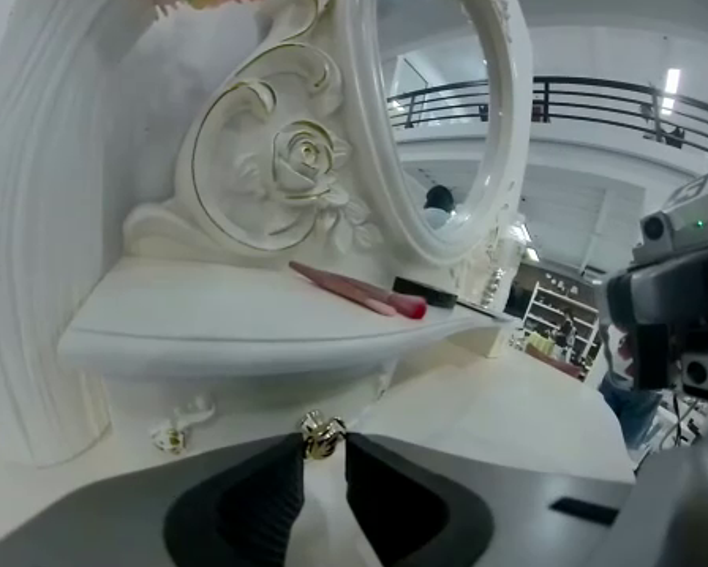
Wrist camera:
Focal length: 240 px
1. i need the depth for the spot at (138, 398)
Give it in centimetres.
5.6
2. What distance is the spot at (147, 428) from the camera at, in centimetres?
5.8
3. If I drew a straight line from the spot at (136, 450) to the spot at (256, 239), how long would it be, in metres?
0.165
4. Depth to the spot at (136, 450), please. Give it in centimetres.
5.8
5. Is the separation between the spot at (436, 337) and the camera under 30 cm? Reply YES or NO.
YES
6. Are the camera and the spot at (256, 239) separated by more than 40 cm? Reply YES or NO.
NO
